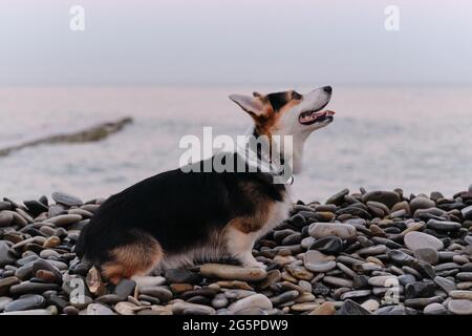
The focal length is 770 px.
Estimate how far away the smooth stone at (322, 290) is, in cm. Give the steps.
Edges: (312, 290), (331, 290)
True size ≈ 11.3 cm
Size in the image = 331 - 312 = 19 px
Depth = focal length × true size / size in the image = 770 × 11.3 / 19 = 457.9 cm
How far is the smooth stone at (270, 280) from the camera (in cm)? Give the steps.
Edges: (259, 285), (281, 273)
True size ≈ 15.3 cm
Size in the image = √((281 - 259)² + (285 - 273)²) = 25 px
Depth = focal length × true size / size in the image = 770 × 15.3 / 25 = 471.2 cm
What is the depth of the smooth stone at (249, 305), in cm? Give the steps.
Edges: (228, 312), (270, 299)
True size ≈ 24.8 cm
Size in the image = √((270 - 228)² + (312 - 299)²) = 44 px
Depth = focal length × true size / size in the image = 770 × 24.8 / 44 = 434.0 cm
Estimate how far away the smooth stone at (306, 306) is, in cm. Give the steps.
Edges: (290, 308), (319, 305)
True size ≈ 16.9 cm
Size in the image = √((319 - 290)² + (308 - 305)²) = 29 px
Depth = focal length × true size / size in the image = 770 × 16.9 / 29 = 448.7 cm
